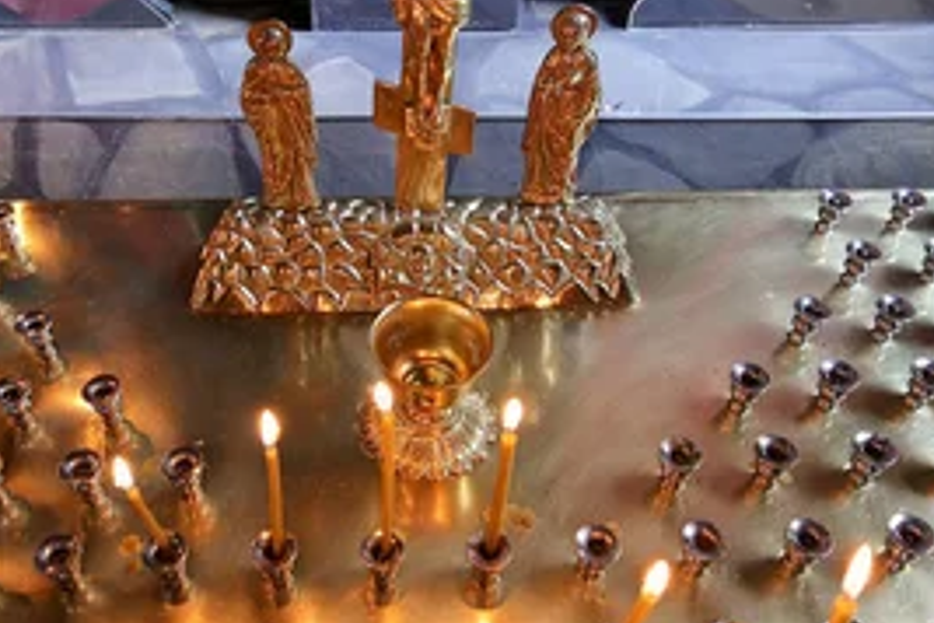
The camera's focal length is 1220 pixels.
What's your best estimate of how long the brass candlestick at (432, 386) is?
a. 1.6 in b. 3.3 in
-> b
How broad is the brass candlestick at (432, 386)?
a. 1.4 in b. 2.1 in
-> b
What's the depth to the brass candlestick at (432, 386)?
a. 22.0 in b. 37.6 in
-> a
